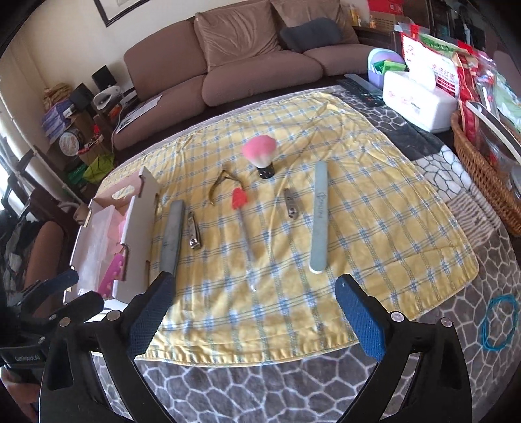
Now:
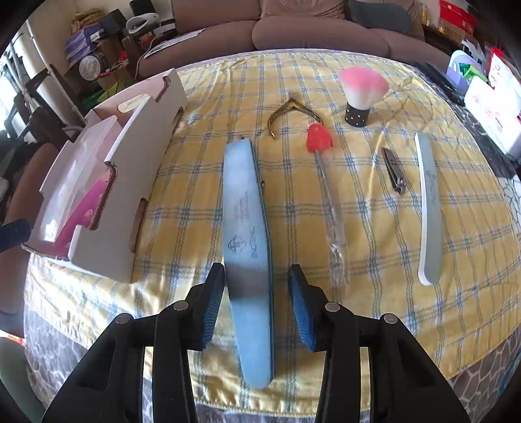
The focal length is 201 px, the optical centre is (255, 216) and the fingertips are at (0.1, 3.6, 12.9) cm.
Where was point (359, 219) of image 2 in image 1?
[263, 244]
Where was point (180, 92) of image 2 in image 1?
[152, 182]
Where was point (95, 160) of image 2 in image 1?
[107, 239]
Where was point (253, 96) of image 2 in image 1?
[200, 173]
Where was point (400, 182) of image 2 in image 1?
[291, 212]
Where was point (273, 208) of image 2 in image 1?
[214, 250]
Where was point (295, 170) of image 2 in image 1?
[226, 224]
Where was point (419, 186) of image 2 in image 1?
[312, 208]
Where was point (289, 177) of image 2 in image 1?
[223, 229]
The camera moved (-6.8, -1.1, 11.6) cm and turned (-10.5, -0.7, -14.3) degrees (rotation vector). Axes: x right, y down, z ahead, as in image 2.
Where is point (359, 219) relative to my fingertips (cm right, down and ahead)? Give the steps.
Same point in image 1: (263, 244)
Lens distortion: too large to triangulate
Depth ≈ 13.5 cm
Right of the camera ≈ 7.7 cm
Down from the camera ≈ 0.3 cm
From the fingertips = (right, down, depth) − fingertips = (7.7, 0.3, 13.5) − (0.1, 3.6, 12.9) = (7.6, -3.3, 0.6) cm
Between the fingers? no
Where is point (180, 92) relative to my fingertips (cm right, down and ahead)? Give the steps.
Same point in image 1: (152, 182)
Lens distortion: too large to triangulate
Depth ≈ 21.6 cm
Right of the camera ≈ -10.0 cm
Down from the camera ≈ -16.4 cm
From the fingertips = (right, down, depth) − fingertips = (-10.0, -16.4, 21.6) − (0.1, 3.6, 12.9) = (-10.1, -20.0, 8.7) cm
Between the fingers? no
